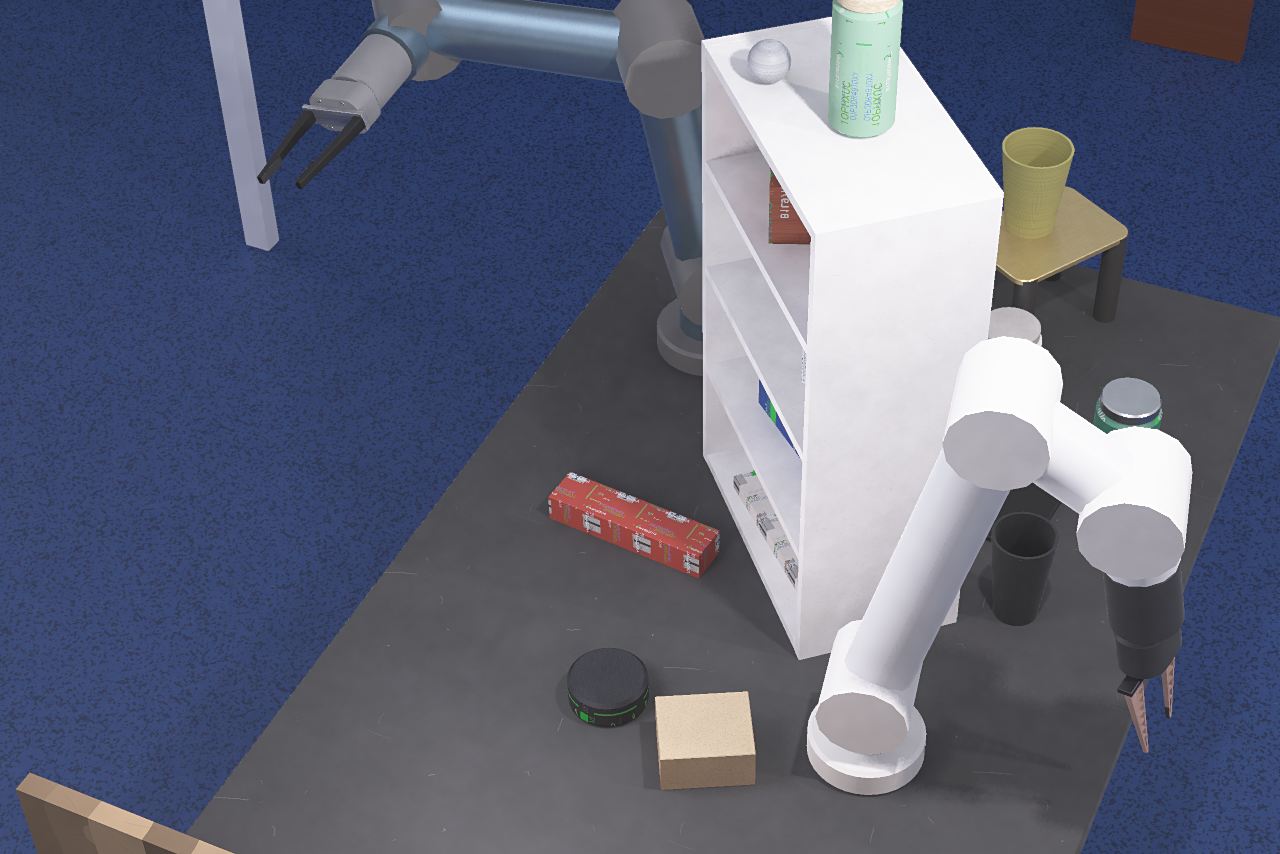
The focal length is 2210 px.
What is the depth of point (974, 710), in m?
2.298
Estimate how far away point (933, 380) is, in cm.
213.5
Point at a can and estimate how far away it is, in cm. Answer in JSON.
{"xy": [608, 687], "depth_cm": 228.6}
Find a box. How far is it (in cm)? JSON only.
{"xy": [634, 524], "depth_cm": 246.1}
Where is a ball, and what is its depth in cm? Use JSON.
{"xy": [769, 61], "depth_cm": 211.9}
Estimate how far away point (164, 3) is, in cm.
486.2
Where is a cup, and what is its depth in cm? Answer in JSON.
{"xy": [1021, 565], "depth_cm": 230.7}
